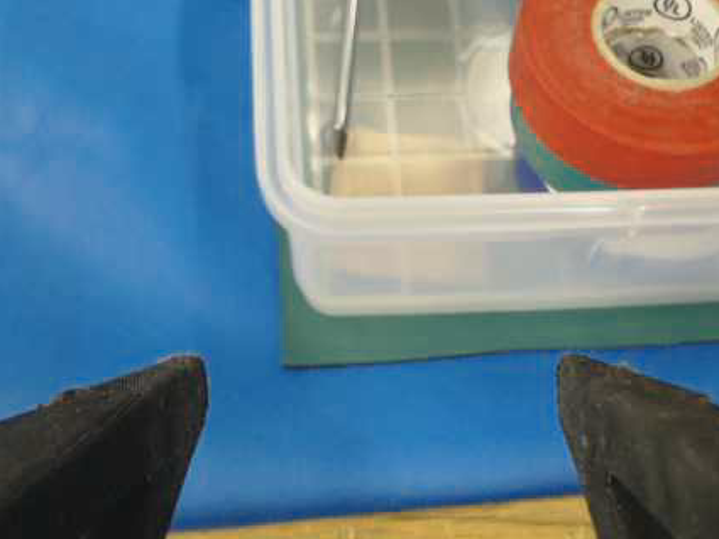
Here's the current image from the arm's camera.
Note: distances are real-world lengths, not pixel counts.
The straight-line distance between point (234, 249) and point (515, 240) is 4.2 inches.
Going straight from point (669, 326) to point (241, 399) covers 5.3 inches.
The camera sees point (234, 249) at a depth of 13.7 inches.
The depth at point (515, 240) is 10.8 inches.
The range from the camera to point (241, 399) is 12.8 inches.
